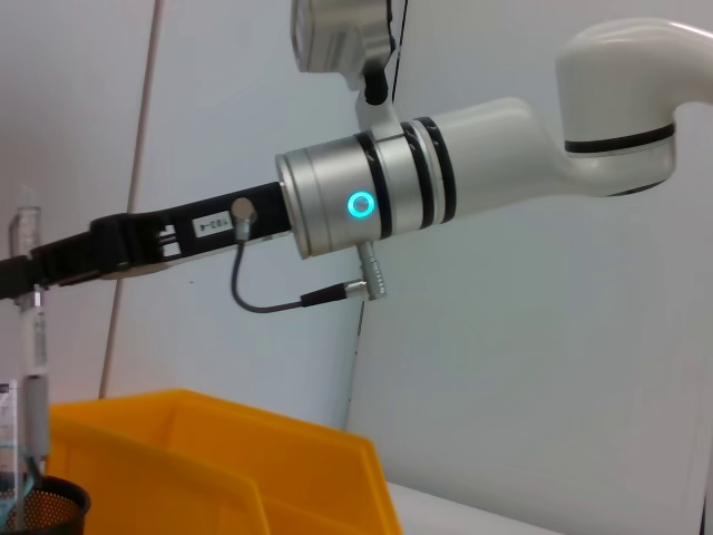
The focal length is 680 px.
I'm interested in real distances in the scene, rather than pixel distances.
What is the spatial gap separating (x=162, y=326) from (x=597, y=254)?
46.7cm

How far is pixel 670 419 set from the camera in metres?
0.701

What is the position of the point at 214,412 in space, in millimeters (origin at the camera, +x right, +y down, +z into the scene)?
(-107, 114, 542)

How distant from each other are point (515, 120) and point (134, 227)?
183mm

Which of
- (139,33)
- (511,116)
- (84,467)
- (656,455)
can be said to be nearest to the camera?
(511,116)

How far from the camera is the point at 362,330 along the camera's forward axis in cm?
86.7

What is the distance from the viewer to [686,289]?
704 mm

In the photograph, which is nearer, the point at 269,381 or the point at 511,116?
the point at 511,116

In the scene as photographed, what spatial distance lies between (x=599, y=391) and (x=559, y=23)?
414 mm

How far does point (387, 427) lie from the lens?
0.840 m

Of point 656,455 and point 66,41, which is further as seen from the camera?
point 656,455

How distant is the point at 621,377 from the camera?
72.3cm

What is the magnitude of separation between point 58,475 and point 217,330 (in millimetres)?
204

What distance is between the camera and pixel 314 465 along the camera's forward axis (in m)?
0.494

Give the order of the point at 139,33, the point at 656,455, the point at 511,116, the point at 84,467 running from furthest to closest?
the point at 656,455, the point at 139,33, the point at 84,467, the point at 511,116

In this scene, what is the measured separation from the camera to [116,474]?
0.416 m

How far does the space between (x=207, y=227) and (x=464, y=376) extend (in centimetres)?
54.3

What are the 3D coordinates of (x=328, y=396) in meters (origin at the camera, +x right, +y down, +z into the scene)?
(-0.025, 0.153, 0.824)

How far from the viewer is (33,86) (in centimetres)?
42.1

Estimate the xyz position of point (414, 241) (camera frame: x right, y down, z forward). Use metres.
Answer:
(0.082, -0.036, 0.843)

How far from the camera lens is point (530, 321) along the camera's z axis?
0.769 metres

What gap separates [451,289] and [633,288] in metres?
0.199

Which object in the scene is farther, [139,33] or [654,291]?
[654,291]
